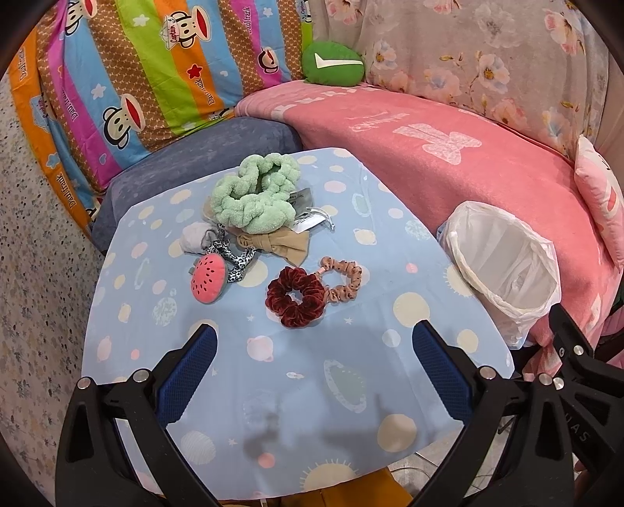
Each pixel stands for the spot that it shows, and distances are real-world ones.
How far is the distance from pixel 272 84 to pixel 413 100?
71.2 cm

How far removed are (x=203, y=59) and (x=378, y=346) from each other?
115.2 cm

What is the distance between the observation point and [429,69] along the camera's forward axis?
786 mm

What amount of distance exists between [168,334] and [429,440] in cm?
37.6

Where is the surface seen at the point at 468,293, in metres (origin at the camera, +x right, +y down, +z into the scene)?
(0.233, 0.060, 0.303)

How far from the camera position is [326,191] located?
19.00 inches

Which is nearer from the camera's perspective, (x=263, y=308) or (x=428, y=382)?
(x=428, y=382)

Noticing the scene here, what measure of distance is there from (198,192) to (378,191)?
16.67 inches

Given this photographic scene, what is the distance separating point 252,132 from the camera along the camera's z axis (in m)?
0.811

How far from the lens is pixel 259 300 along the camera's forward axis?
328 mm

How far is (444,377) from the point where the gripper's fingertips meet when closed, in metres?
0.077

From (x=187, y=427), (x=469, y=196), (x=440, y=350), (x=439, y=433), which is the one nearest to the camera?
(x=440, y=350)

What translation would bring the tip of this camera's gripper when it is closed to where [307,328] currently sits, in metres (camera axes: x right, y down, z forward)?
(-0.007, 0.061, 0.164)

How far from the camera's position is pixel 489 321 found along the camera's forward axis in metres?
0.269

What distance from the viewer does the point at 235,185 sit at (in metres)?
0.316

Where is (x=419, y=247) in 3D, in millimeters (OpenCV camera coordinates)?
(176, -9, 367)

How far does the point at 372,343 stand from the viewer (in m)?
0.275

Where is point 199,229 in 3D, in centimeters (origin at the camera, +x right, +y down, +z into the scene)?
(-19.6, -4.1, 38.2)

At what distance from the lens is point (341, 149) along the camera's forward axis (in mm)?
623

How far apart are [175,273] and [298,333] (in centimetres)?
24.5

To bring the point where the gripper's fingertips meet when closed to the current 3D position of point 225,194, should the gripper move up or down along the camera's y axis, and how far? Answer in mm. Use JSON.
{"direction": "up", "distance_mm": 116}

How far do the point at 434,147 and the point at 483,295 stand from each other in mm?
417

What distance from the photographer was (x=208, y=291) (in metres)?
0.318

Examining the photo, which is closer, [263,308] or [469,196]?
[263,308]

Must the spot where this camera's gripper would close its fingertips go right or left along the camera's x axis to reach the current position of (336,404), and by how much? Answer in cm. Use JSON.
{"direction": "right", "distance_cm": 2.7}

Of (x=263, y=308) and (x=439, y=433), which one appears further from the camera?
(x=263, y=308)

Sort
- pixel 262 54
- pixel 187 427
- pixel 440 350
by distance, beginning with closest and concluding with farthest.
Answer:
1. pixel 440 350
2. pixel 187 427
3. pixel 262 54
